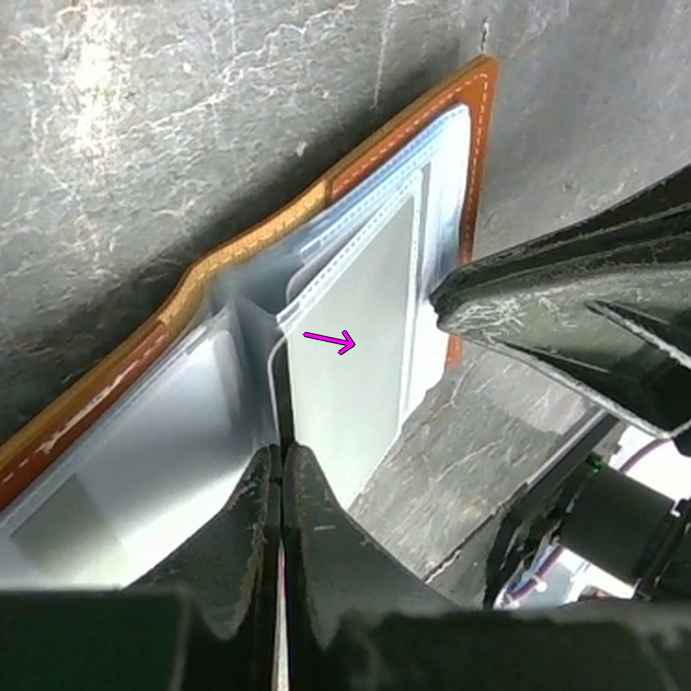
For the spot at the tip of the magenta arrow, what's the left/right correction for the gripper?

Maybe 15 mm to the right.

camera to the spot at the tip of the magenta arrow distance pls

Somewhere near 160 mm.

